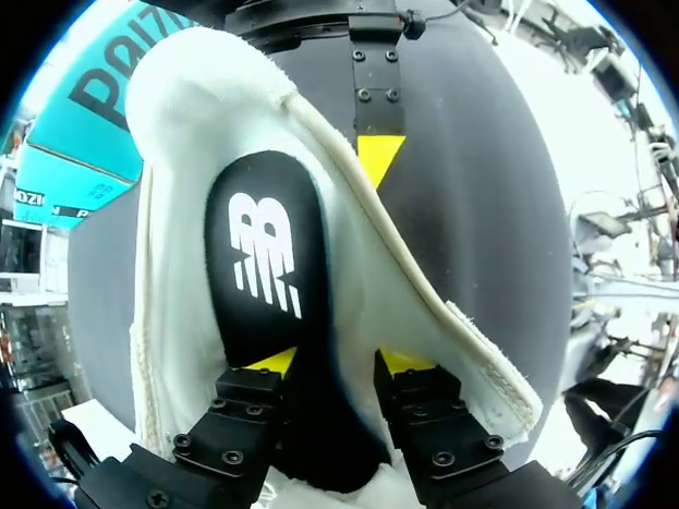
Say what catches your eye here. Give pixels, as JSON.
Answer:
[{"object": "insole", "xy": [258, 258]}]

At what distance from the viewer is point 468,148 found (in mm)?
132

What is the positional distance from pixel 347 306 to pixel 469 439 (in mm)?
80

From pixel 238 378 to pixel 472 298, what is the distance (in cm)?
13.4

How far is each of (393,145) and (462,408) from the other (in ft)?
0.347

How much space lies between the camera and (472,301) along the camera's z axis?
0.405 feet

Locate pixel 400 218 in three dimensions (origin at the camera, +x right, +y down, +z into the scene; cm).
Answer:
(3.6, -2.2, 13.2)

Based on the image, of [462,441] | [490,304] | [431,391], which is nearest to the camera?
[462,441]

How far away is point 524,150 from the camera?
12.7 cm

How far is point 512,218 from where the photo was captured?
0.125 meters

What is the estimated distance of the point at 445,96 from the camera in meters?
0.137

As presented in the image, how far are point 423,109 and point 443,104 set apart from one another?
0.020 meters

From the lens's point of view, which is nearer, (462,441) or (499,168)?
(462,441)

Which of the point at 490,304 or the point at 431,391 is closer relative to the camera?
the point at 431,391

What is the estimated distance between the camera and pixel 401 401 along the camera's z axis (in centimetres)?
6.9

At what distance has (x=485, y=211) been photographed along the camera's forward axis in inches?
5.01

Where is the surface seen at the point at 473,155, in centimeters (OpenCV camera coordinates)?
(9.3, -7.1, 13.1)

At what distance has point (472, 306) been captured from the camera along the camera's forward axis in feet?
0.404
